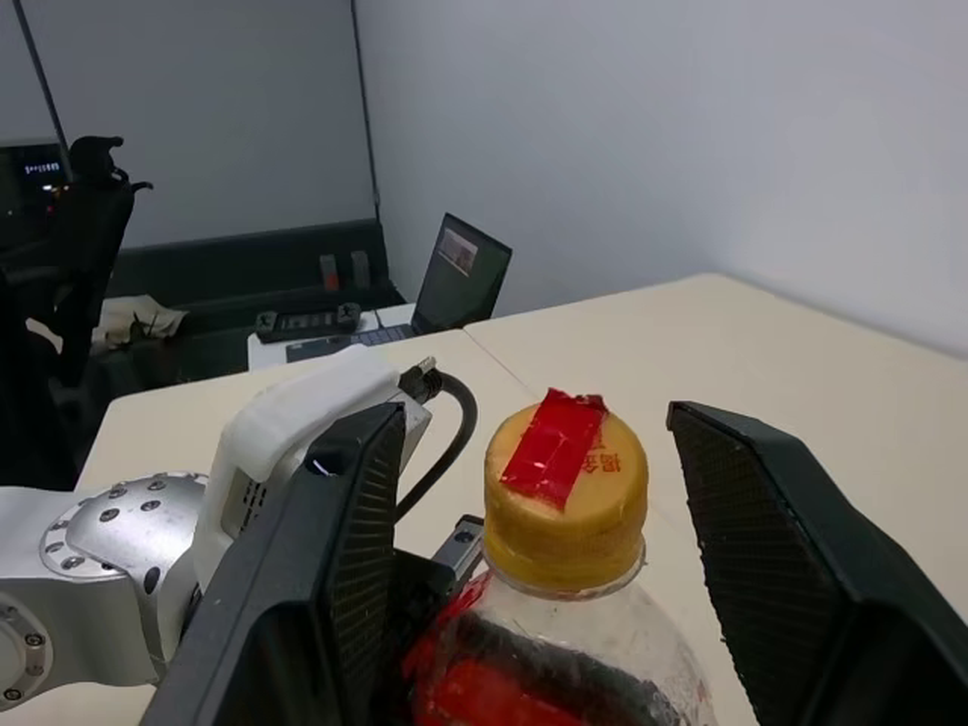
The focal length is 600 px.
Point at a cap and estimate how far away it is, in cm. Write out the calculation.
Location: (580, 545)
Edge pixels: (487, 497), (647, 500)
Size in the image = sqrt((647 - 487)^2 + (500 - 497)^2) = 160 px
True size ≈ 2.5 cm
Depth = focal length * true size / size in the image = 600 * 2.5 / 160 = 9.4 cm
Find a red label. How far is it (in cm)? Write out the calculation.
Location: (546, 465)
Edge pixels: (528, 428), (587, 460)
Size in the image = sqrt((587 - 528)^2 + (460 - 428)^2) = 67 px
True size ≈ 1.1 cm
Depth = focal length * true size / size in the image = 600 * 1.1 / 67 = 9.9 cm
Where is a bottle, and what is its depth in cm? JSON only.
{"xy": [552, 642], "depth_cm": 10.1}
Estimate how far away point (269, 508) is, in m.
0.070
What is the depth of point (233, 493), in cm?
12.3
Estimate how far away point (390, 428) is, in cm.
8.5
